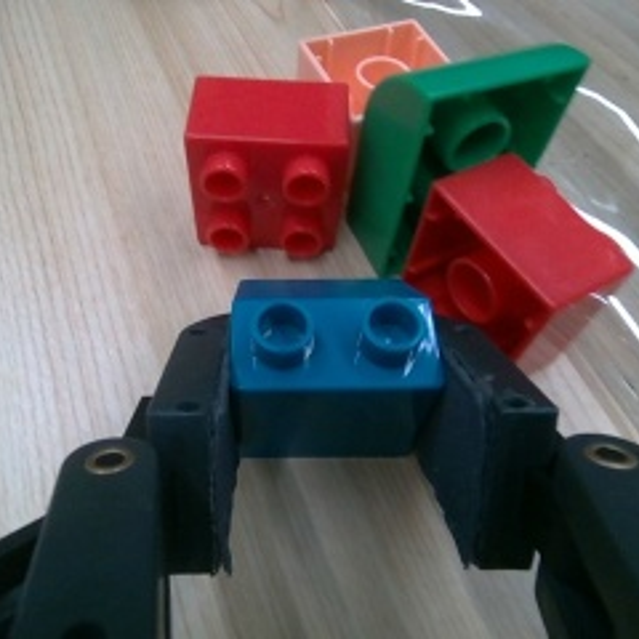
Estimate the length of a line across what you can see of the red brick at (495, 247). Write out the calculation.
True span ≈ 3.1 cm
Edge pixels: (431, 188), (562, 309)
Apparent span = √((562 - 431)² + (309 - 188)²) = 178 px
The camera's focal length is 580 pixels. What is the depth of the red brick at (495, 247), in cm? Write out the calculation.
Depth = focal length × true span / apparent span = 580 × 3.1 / 178 = 10.1 cm
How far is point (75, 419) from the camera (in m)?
0.112
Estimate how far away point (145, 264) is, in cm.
13.1
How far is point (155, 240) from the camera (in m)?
0.135
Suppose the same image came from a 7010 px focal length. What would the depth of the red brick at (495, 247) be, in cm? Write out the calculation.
Depth = focal length × true span / apparent span = 7010 × 3.1 / 178 = 122.1 cm
